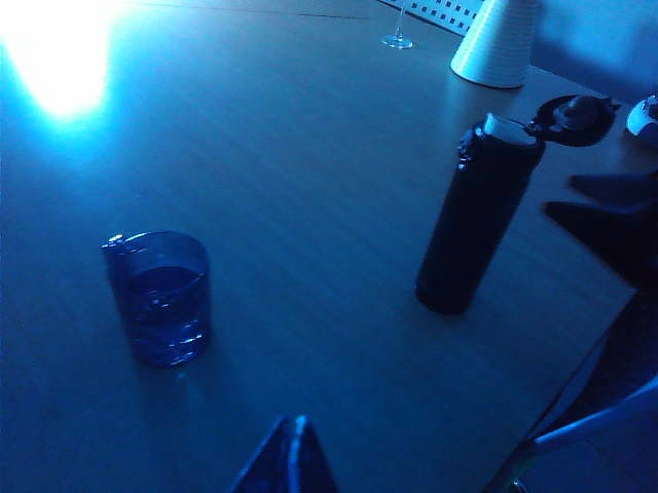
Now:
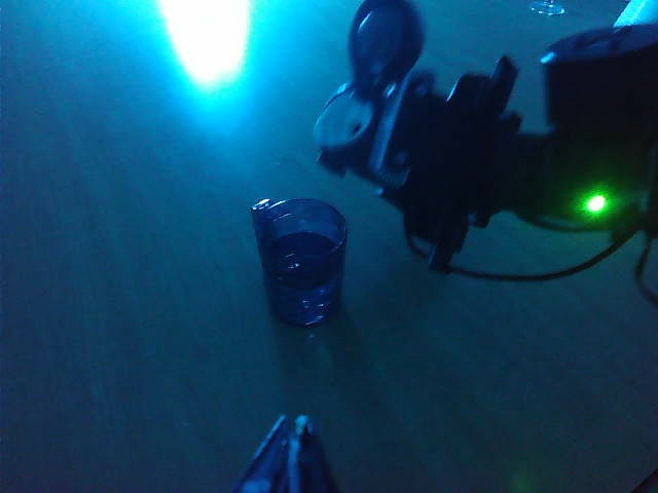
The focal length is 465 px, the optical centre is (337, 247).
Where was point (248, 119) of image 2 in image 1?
[103, 152]
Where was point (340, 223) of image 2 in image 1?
[201, 254]
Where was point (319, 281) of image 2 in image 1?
[181, 317]
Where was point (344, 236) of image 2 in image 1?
[205, 267]
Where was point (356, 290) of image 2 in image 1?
[227, 321]
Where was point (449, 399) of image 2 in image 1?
[325, 419]
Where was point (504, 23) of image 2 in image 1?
[360, 58]
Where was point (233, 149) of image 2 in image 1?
[87, 184]
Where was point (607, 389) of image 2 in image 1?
[466, 387]
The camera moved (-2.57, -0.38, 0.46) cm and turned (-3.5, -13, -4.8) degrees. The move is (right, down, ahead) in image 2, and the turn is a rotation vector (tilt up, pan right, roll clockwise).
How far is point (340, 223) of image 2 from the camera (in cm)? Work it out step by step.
Same point in image 1: (201, 254)
Lens distortion: small
With the camera's turn undone = (201, 254) rotated by (3.5, 13, 4.8) degrees = (311, 219)
Disparity in x = 311 − 340 = -29 px
Pixels from centre = 311 − 337 = -26 px
Depth = (focal length × move right − pixels from centre × move ahead) ÷ disparity = (465 × (-2.57) − (-26) × 0.46) ÷ (-29) = (-1195.05 − (-11.96)) ÷ (-29) = -1183.09 ÷ (-29) = 40.8 cm
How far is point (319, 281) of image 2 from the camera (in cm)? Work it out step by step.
Same point in image 1: (181, 317)
Lens distortion: small
With the camera's turn undone = (181, 317) rotated by (3.5, 13, 4.8) degrees = (289, 277)
Disparity in x = 289 − 319 = -30 px
Pixels from centre = 289 − 337 = -48 px
Depth = (focal length × move right − pixels from centre × move ahead) ÷ disparity = (465 × (-2.57) − (-48) × 0.46) ÷ (-30) = (-1195.05 − (-22.08)) ÷ (-30) = -1172.97 ÷ (-30) = 39.1 cm
